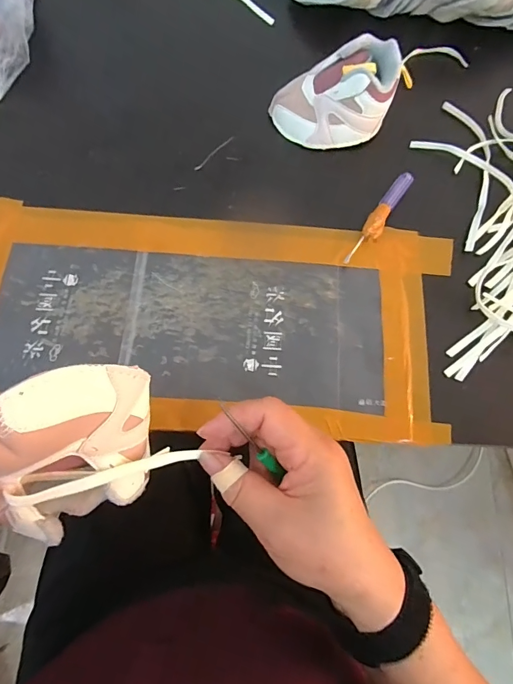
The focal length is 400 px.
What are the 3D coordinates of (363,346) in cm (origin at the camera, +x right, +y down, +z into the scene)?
(9.7, 0.4, 36.3)

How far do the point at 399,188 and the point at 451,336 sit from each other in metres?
0.159

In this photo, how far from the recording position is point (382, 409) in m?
0.344

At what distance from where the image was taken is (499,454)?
1069 mm

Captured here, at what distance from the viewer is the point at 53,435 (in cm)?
18.4

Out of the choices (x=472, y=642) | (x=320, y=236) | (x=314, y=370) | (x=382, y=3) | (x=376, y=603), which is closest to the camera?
(x=376, y=603)

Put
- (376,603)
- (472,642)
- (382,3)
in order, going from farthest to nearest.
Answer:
(472,642), (382,3), (376,603)

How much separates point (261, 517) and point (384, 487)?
910 mm

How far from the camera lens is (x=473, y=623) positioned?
38.03 inches

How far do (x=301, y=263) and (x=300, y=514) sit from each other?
0.784 ft

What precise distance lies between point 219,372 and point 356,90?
30.5 centimetres

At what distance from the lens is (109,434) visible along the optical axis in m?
0.212

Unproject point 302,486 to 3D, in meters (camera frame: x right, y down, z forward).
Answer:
(0.026, 0.080, 0.222)

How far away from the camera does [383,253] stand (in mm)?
391

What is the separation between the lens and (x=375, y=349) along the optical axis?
36.3cm

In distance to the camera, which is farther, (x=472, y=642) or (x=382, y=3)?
(x=472, y=642)

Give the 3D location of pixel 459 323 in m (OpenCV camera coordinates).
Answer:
(0.191, -0.018, 0.377)

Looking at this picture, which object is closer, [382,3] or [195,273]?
[195,273]

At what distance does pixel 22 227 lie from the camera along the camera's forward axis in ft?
1.295

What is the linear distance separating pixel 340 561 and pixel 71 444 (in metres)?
0.153

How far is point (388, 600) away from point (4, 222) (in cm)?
44.9

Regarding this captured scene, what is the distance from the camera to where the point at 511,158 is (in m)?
0.427

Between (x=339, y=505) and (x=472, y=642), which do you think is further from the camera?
(x=472, y=642)
